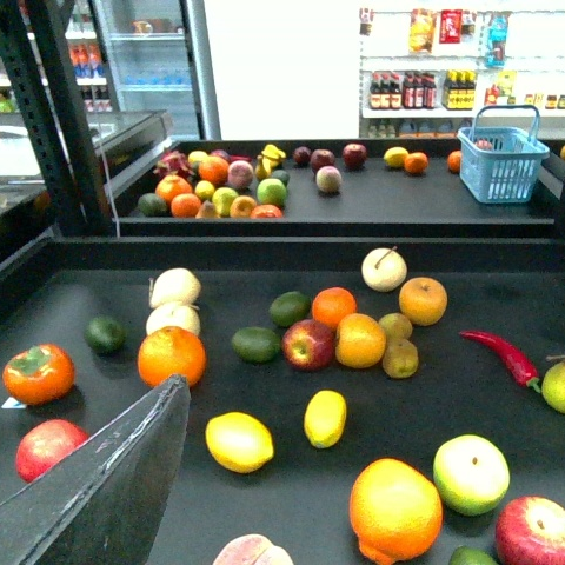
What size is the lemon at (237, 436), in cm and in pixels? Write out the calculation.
Physical size ≈ 7.7 cm
Endpoints: (229, 412), (249, 472)
Apparent size = √((249 − 229)² + (472 − 412)²) = 63 px
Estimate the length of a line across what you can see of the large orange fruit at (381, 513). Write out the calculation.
Physical size ≈ 9.4 cm
Endpoints: (350, 524), (437, 495)
Apparent size = √((437 − 350)² + (524 − 495)²) = 92 px
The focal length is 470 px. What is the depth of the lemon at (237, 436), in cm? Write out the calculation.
Depth = focal length × physical size / apparent size = 470 × 7.7 / 63 = 57.4 cm
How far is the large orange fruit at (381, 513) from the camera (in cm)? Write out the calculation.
Depth = focal length × physical size / apparent size = 470 × 9.4 / 92 = 48.0 cm
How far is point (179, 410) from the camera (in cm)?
9.5
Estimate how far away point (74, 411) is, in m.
0.665
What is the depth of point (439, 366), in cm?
74.0
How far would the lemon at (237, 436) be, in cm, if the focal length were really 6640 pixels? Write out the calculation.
Depth = focal length × physical size / apparent size = 6640 × 7.7 / 63 = 811.6 cm
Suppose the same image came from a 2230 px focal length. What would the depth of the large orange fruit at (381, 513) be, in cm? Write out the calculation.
Depth = focal length × physical size / apparent size = 2230 × 9.4 / 92 = 227.8 cm
